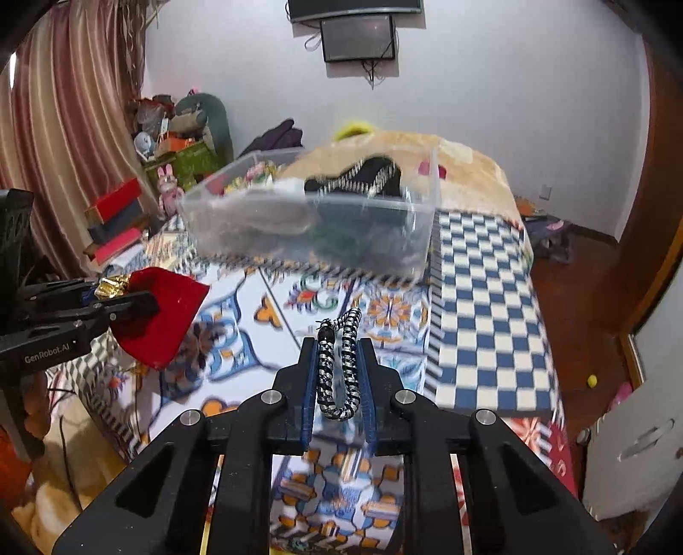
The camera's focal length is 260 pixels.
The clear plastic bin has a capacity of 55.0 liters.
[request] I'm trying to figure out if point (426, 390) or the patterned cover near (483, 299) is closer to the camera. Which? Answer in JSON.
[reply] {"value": "point (426, 390)"}
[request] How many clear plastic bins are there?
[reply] One
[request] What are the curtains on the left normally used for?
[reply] They are used to cover a window and block light or give privacy.
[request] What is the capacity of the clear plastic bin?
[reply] The clear plastic bin has a capacity of 55.0 liters.
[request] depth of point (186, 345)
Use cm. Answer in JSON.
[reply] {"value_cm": 19.1}
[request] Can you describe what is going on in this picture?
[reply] A black gripper is holding a looped black and white cord above a surface covered with a colorful patterned cloth. Another robot arm on the left holds something red, and a clear plastic bin with items inside sits further back. Behind it are a pale wall, striped curtains and a pile of assorted belongings.
